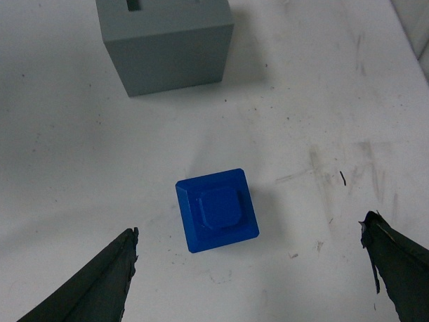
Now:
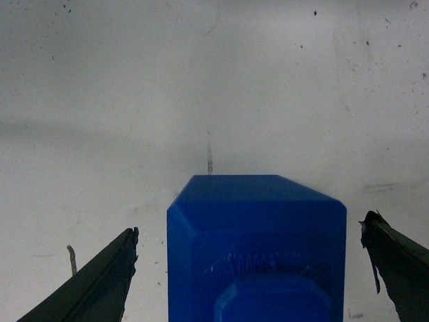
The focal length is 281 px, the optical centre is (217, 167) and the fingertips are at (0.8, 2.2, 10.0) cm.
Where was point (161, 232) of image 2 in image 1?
[169, 230]
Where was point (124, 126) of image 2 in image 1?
[138, 177]
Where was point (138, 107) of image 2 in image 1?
[143, 163]
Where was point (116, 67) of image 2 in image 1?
[128, 146]
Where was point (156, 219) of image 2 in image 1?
[164, 223]
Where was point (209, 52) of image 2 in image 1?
[176, 129]
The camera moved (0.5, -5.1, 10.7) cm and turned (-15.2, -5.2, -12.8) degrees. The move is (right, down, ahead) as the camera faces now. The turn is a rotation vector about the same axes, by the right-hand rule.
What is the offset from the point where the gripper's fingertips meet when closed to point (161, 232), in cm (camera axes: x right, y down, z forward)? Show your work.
Match in image 1: (169, 230)
Lens distortion: small
Without the rotation = (169, 230) rotated by (15.2, 5.2, 12.8) degrees = (191, 146)
Shift in y = 146 - 232 = -86 px
Pixels from centre = 146 - 167 = -21 px
Depth = (focal length · move down - pixels from centre · move ahead) / shift = (281 · (-5.1) - (-21) · 10.7) / (-86) = (-1433.1 - (-224.7)) / (-86) = -1208.4 / (-86) = 14.1 cm
Right of the camera = (x - centre x) · depth / focal length = (161 - 217) · 14.1 / 281 = -2.8 cm
Down from the camera = (y - centre y) · depth / focal length = (232 - 167) · 14.1 / 281 = 3.3 cm
From the fingertips = (right, down, depth) - fingertips = (-2.8, 3.3, 14.1) - (0.8, 2.2, 10.0) = (-3.6, 1.1, 4.1) cm
Is that point where the fingertips would close? no
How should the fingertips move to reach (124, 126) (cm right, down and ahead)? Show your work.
Match in image 1: (138, 177)
Lens distortion: small
Without the rotation = (138, 177) rotated by (15.2, 5.2, 12.8) degrees = (171, 87)
Shift in x = 171 - 124 = 47 px
Pixels from centre = 171 - 217 = -46 px
Depth = (focal length · move right - pixels from centre · move ahead) / shift = (281 · 0.5 - (-46) · 10.7) / 47 = (140.5 - (-492.2)) / 47 = 632.7 / 47 = 13.5 cm
Right of the camera = (x - centre x) · depth / focal length = (124 - 217) · 13.5 / 281 = -4.5 cm
Down from the camera = (y - centre y) · depth / focal length = (126 - 167) · 13.5 / 281 = -2.0 cm
From the fingertips = (right, down, depth) - fingertips = (-4.5, -2.0, 13.5) - (0.8, 2.2, 10.0) = (-5.3, -4.2, 3.5) cm
Is that point where the fingertips would close? no
